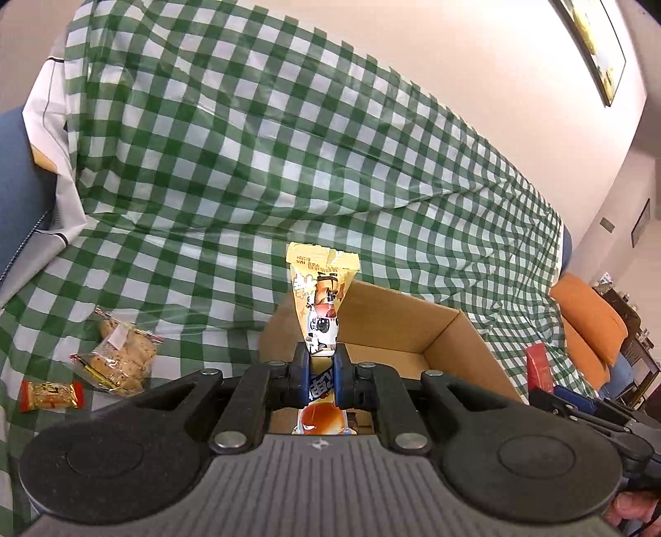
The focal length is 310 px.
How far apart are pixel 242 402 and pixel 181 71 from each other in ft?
1.59

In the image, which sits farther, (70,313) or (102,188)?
(102,188)

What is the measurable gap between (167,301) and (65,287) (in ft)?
0.47

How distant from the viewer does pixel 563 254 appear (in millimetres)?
1137

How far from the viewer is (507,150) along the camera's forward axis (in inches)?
33.20

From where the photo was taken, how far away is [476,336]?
0.41 meters

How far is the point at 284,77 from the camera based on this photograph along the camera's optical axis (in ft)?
1.48

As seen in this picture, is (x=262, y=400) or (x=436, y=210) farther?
(x=436, y=210)

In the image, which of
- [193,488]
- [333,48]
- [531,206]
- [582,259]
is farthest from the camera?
[582,259]

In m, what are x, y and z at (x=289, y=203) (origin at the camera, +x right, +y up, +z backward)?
(-0.058, 0.125, -0.524)

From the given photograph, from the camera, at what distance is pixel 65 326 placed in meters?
0.25

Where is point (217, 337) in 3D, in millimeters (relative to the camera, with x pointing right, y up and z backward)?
(-132, -78, -365)

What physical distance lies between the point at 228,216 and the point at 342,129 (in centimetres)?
26.6

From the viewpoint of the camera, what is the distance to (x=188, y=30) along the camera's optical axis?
34.9 cm

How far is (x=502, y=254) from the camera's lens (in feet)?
2.79

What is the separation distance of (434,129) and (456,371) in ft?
1.71

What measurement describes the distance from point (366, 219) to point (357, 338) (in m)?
0.29

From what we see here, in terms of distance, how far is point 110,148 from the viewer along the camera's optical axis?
1.196ft

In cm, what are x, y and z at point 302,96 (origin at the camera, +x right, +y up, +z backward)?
(-3.6, 32.0, -47.9)

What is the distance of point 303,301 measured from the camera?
0.474 feet

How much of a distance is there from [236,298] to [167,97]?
32.4cm

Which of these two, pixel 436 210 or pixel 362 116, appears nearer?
pixel 362 116

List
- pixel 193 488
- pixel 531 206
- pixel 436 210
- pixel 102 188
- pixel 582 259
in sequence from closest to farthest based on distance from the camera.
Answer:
pixel 193 488
pixel 102 188
pixel 436 210
pixel 531 206
pixel 582 259
